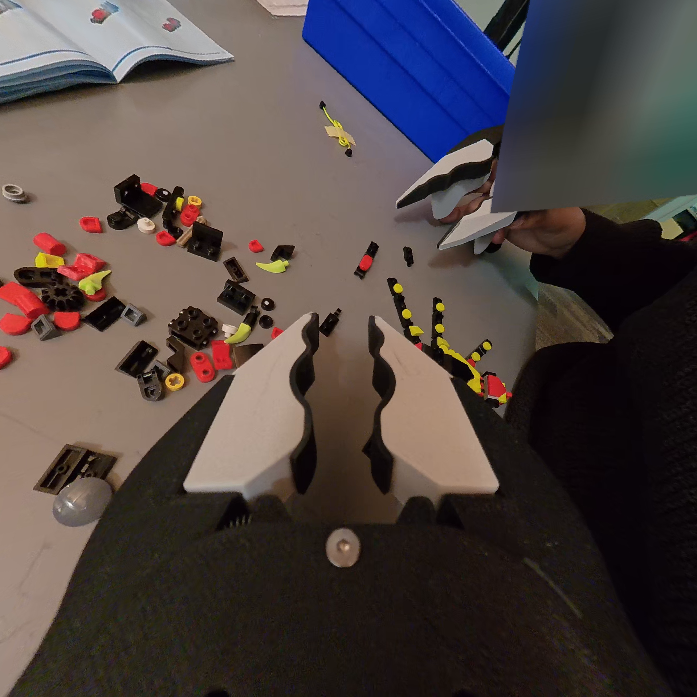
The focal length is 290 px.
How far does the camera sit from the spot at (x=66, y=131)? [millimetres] Estimated at 165 mm.
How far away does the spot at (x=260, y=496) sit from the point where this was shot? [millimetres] Roughly 63 mm.
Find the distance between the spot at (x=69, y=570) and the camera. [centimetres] Roughly 9.9 cm.
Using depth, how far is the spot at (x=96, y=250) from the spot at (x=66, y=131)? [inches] Close to 3.2 in.
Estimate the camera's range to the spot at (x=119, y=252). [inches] Close to 6.0 in.
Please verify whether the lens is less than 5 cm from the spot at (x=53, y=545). no
